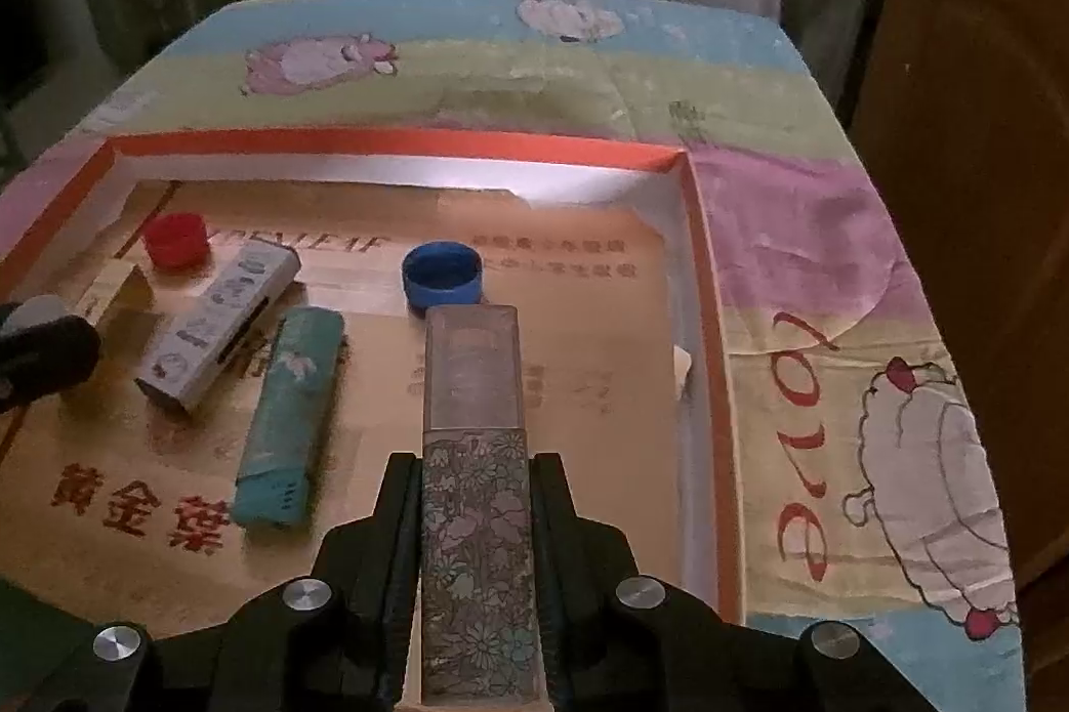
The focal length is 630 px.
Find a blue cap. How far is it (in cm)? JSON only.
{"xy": [442, 269], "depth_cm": 24.1}
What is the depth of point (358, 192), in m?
0.295
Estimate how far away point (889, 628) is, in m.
0.146
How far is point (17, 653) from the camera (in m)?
0.142
